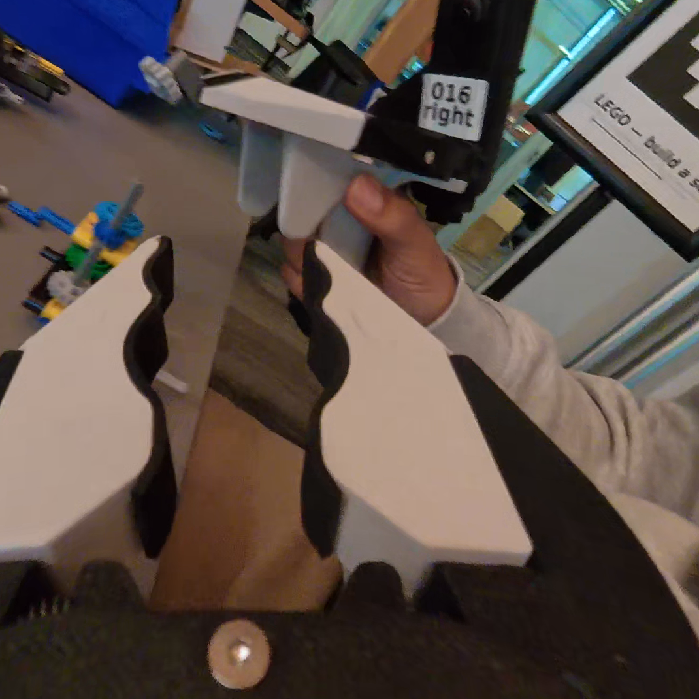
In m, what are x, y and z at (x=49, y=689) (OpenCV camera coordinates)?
(-0.028, 0.030, 0.047)

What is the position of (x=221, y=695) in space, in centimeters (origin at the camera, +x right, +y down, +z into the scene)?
(-1.2, 3.1, 5.0)

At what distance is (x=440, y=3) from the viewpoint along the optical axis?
10.51 inches

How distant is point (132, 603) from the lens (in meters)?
0.057

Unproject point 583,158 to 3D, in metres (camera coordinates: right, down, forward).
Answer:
(0.263, -0.230, 0.660)

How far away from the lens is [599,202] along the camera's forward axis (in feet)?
2.271

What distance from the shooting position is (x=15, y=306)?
0.186 m

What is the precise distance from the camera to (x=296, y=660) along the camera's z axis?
5.3 cm

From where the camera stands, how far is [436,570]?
69 millimetres

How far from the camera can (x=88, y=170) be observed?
0.288 metres

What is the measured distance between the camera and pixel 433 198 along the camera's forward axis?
31.0cm

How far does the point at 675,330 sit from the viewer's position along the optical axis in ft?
9.330

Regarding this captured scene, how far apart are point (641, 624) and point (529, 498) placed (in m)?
0.016
